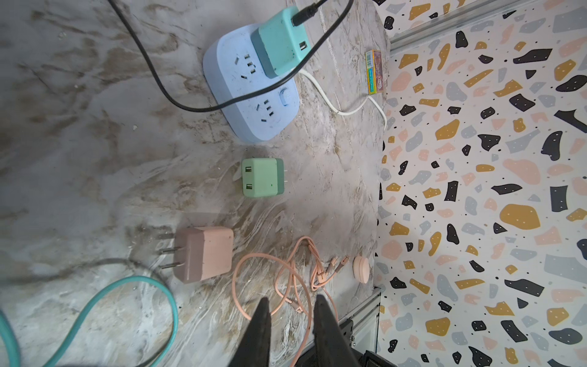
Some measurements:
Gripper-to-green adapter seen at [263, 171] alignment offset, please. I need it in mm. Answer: 29 left, 3 up
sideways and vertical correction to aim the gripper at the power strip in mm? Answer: 33 left, 55 up
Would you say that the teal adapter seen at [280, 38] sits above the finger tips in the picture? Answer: yes
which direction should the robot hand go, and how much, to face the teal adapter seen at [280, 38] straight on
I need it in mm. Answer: 9 left, 118 up
